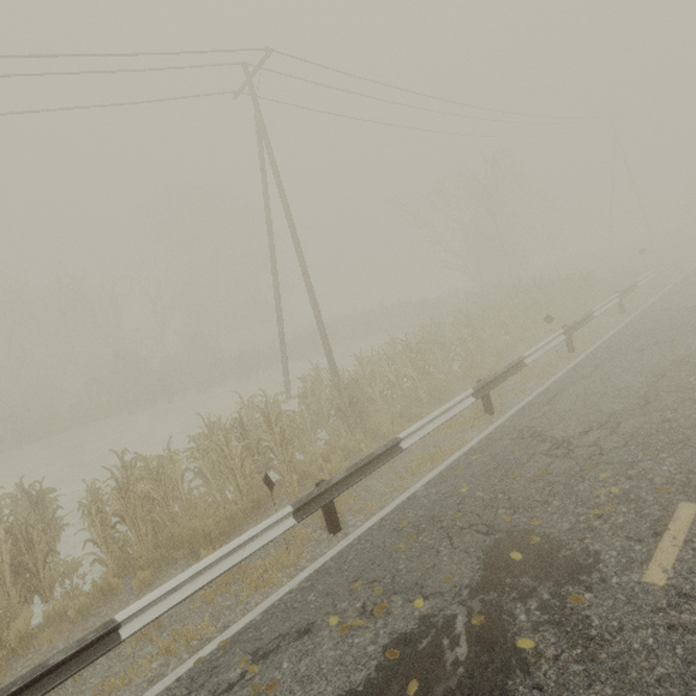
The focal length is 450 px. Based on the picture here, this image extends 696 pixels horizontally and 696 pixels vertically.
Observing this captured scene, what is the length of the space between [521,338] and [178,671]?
599 inches

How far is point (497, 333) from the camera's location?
1793 centimetres

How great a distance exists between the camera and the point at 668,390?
9.06m

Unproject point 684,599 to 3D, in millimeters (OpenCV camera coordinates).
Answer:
(2964, 2209, 4485)

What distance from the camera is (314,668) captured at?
472 cm

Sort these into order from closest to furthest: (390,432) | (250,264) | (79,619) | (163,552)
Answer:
(79,619) → (163,552) → (390,432) → (250,264)

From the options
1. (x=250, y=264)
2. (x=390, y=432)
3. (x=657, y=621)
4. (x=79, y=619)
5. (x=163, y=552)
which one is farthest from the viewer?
(x=250, y=264)

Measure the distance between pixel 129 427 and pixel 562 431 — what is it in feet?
71.9

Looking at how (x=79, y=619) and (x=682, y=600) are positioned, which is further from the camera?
(x=79, y=619)

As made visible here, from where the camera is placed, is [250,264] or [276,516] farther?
[250,264]

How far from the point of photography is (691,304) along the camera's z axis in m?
15.3

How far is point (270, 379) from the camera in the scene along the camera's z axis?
26722 millimetres

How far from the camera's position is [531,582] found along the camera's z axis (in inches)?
202

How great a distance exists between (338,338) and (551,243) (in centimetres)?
2628

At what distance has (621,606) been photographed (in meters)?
4.56

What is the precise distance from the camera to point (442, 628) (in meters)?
4.80

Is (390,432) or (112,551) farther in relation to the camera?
(390,432)

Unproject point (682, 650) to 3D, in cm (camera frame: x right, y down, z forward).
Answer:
(263, 237, 403)

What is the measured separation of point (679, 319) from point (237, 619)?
14113 mm

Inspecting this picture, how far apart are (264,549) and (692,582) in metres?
5.53

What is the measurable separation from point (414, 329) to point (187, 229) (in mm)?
25551
